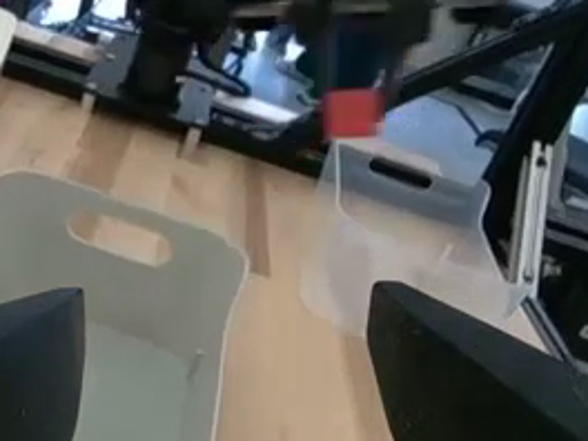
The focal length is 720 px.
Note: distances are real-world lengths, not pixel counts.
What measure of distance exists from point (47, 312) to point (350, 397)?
38.7 centimetres

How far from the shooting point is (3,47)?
54.5 centimetres

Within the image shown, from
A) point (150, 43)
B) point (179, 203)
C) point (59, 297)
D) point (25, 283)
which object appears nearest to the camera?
point (59, 297)

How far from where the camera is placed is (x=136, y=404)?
37.1cm

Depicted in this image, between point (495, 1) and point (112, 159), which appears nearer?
point (495, 1)

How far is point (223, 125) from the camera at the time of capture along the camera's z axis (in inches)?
28.18

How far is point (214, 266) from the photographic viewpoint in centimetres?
39.0

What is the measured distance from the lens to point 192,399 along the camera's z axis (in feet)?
1.199

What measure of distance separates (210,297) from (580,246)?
1.725ft

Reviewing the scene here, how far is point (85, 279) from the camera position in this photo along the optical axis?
1.301 feet

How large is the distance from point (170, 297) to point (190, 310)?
13mm

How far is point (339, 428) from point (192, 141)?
1.136 feet

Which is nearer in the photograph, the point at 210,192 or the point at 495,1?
the point at 495,1

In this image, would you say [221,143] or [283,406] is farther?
[221,143]

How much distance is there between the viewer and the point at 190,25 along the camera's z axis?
0.671m

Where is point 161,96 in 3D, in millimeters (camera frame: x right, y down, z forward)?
(-132, -122, 700)

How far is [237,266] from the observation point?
0.382 m

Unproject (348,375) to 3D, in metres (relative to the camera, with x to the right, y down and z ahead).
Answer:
(0.032, 0.098, 0.478)

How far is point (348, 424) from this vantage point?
0.436 metres

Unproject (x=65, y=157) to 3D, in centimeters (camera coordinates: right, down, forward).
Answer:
(-19.0, -5.2, 57.6)

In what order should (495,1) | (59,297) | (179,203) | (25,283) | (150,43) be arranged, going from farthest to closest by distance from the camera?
(150,43), (179,203), (495,1), (25,283), (59,297)

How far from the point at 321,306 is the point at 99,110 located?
0.312m

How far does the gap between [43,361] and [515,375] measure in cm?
5.1
